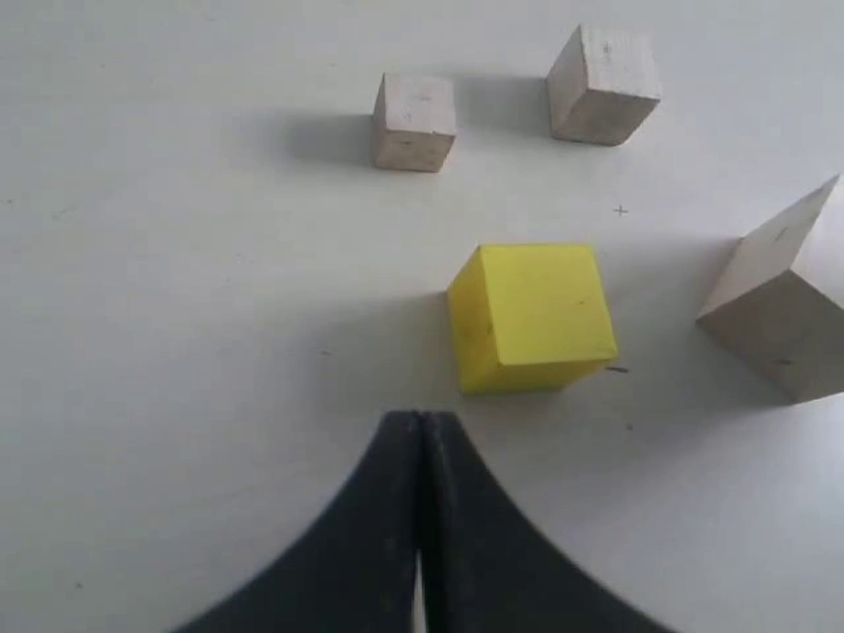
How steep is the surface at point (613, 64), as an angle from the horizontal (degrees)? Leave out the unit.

3

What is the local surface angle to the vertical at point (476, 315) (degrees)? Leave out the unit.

1

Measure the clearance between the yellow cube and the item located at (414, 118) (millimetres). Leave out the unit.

77

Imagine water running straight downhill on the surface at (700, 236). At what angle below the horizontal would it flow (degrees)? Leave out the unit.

0

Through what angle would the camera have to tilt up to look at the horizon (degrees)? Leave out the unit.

66

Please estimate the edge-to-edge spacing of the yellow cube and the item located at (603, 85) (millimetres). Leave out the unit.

110

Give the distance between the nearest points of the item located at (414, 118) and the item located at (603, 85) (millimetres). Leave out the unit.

76

